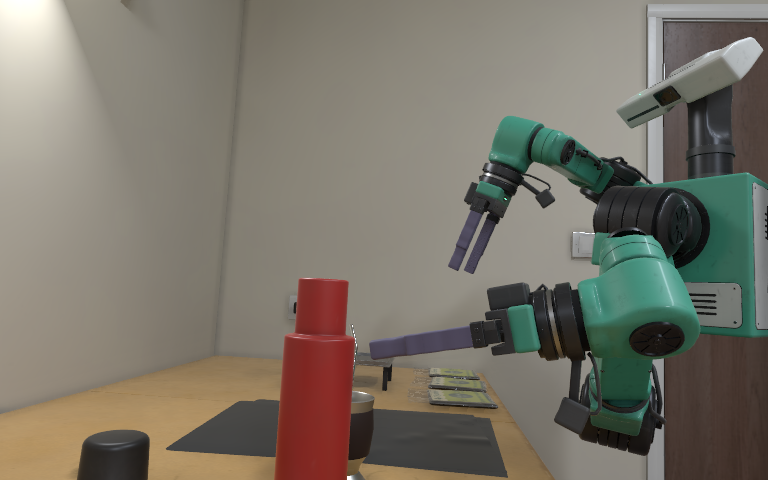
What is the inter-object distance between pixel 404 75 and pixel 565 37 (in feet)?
1.914

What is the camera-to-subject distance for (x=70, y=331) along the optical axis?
3.566 feet

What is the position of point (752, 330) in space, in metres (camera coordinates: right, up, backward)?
(0.454, -0.111, -0.637)

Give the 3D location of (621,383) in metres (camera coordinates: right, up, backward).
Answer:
(0.260, -0.157, -0.567)

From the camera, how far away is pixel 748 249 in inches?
25.50

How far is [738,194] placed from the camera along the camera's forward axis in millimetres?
662

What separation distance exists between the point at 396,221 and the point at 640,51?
1037 millimetres

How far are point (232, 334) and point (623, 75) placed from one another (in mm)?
1640

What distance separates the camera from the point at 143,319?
1.363 metres

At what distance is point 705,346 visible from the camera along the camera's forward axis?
168.2 cm

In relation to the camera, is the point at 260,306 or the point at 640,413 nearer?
the point at 640,413

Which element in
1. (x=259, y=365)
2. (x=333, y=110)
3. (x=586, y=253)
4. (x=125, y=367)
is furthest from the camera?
(x=333, y=110)

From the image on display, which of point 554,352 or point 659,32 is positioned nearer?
point 554,352

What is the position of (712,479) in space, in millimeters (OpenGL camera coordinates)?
(1040, -758, -1637)

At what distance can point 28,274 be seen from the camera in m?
0.967

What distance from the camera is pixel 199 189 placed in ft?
5.428

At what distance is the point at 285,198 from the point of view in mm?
1859

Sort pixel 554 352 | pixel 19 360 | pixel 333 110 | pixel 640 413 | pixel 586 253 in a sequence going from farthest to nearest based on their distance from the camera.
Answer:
pixel 333 110 > pixel 586 253 > pixel 19 360 > pixel 640 413 > pixel 554 352

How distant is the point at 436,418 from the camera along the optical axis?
1.037m

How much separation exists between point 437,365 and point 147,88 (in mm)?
1209

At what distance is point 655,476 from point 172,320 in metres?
1.572

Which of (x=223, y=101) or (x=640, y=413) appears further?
(x=223, y=101)

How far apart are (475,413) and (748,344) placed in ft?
3.719
